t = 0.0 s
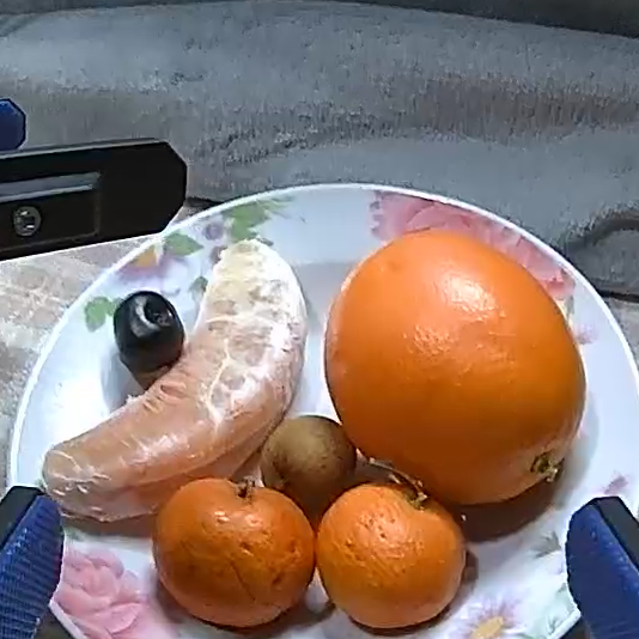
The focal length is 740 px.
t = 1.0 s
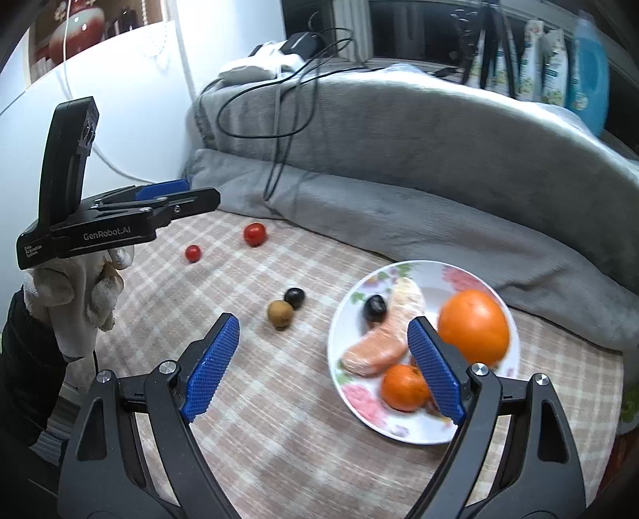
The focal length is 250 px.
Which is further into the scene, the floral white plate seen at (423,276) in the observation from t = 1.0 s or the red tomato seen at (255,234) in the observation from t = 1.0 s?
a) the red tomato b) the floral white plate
a) the red tomato
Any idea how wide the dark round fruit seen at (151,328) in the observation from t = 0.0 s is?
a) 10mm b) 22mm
b) 22mm
